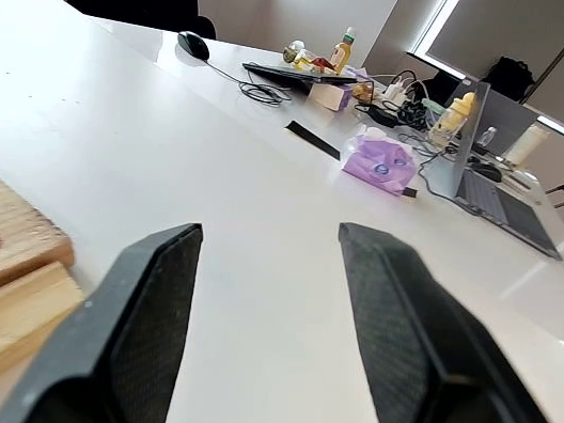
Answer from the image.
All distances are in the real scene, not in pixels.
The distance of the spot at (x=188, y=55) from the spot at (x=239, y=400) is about 75.1 cm.
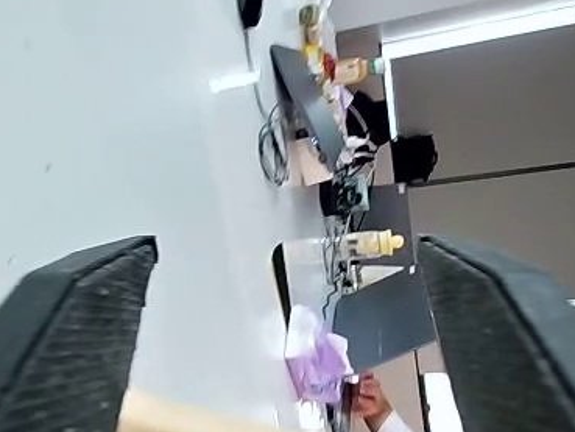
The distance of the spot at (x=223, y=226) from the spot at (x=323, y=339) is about 28.5 cm.
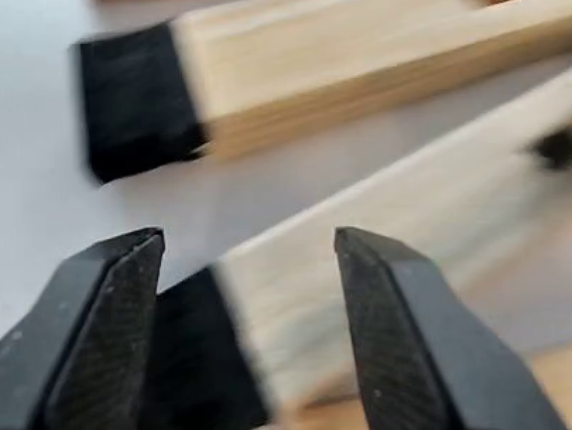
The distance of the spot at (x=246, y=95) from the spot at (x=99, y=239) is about 5.7 cm.
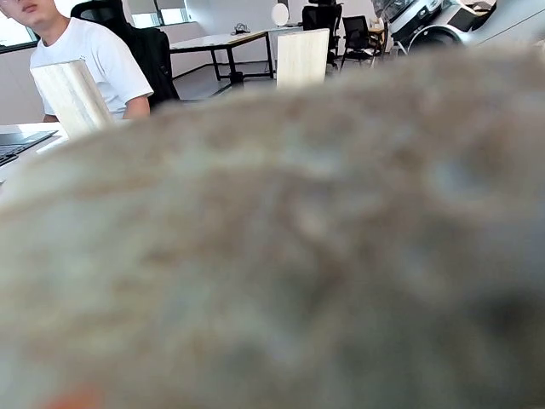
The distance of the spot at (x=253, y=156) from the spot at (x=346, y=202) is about 4.1 cm.
